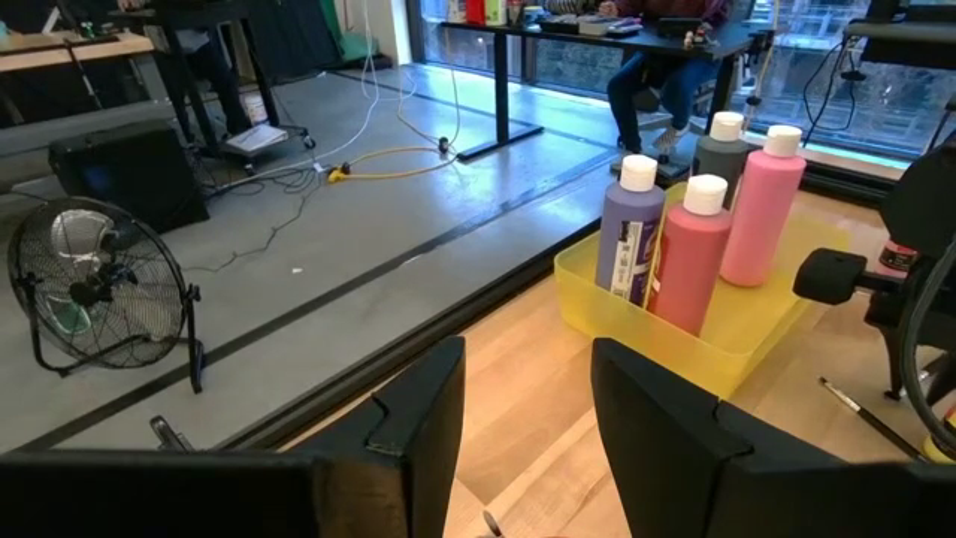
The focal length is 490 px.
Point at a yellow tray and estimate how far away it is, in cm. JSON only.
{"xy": [755, 313], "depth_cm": 48.2}
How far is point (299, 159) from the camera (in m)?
3.123
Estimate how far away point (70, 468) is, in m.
0.035
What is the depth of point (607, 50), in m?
3.577
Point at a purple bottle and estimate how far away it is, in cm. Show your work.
Location: (632, 196)
Endpoints: (603, 223), (656, 233)
Apparent size = sqrt((656 - 603)^2 + (233 - 223)^2) = 54 px
Actual size ≈ 4.4 cm
Distance = focal length * actual size / apparent size = 490 * 4.4 / 54 = 39.9 cm
